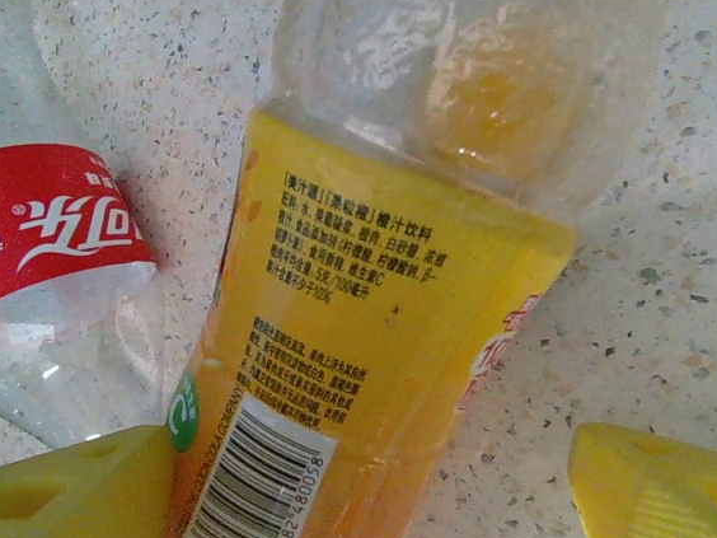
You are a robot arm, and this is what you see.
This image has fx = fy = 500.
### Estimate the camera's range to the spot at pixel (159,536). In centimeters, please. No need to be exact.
It's 9 cm away.

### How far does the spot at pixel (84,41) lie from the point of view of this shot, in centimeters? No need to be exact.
20 cm.

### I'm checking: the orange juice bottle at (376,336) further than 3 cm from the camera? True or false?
True.

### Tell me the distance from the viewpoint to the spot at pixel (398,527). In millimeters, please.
87 mm from the camera.

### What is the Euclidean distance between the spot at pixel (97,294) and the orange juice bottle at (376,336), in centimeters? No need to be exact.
~11 cm

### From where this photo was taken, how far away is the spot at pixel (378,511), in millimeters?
Roughly 82 mm.

